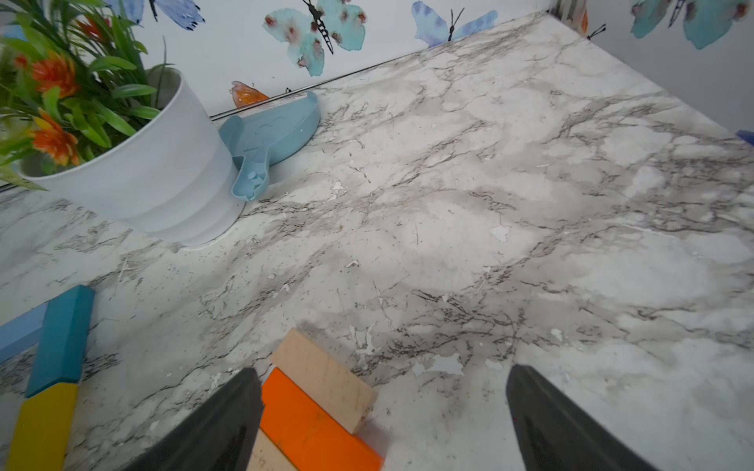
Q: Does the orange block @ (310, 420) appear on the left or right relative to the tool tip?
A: left
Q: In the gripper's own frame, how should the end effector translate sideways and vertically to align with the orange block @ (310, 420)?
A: left by 43 mm, down by 83 mm
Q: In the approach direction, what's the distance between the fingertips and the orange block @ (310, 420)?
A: 35 mm
